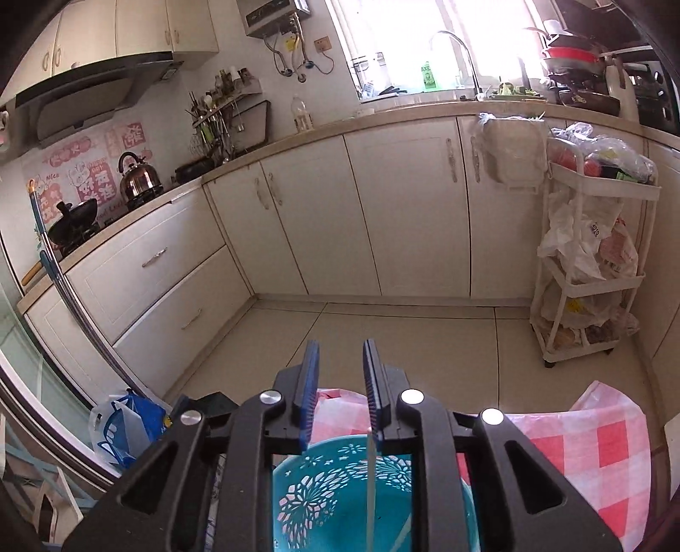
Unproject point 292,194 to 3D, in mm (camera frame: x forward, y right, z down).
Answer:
(965, -192, -350)

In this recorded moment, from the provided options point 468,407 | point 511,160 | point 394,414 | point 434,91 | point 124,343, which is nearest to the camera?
point 394,414

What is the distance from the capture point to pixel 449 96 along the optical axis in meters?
0.92

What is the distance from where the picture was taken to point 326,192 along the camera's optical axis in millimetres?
915

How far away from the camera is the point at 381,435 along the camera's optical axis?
0.07m

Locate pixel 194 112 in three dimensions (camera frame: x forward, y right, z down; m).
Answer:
(1.218, -0.955, -1.110)

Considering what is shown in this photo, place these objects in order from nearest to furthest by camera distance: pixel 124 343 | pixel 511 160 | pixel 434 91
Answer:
pixel 511 160, pixel 124 343, pixel 434 91

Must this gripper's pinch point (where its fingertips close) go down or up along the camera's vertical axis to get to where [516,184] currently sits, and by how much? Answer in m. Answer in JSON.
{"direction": "up", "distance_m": 0.304}

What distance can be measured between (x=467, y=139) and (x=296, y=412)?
2.684ft

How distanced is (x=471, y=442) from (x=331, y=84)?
4.918 feet

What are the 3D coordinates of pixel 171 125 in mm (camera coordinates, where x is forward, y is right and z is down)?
(1234, -1146, -1065)

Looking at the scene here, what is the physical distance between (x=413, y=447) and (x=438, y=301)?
1.03 m

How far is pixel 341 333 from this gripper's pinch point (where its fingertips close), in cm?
97.3

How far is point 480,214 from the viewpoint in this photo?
0.74 m

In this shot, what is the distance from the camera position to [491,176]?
0.65 m

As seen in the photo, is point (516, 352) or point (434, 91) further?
point (434, 91)

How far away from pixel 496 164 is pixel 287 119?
1175mm

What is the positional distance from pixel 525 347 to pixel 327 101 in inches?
57.13

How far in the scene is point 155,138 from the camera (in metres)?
1.18

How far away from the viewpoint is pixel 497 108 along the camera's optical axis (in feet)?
1.71

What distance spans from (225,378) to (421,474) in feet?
3.84

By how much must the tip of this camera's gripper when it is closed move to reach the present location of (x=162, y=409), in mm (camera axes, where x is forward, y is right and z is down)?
(389, -483, 299)

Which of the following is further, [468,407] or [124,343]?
[124,343]

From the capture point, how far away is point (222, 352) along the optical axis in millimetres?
1172

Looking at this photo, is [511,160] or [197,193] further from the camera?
[197,193]

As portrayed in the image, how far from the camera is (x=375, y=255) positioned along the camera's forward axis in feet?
3.29

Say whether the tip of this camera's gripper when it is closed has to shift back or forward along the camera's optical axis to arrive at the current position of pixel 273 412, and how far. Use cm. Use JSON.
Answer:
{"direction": "back", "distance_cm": 5.8}
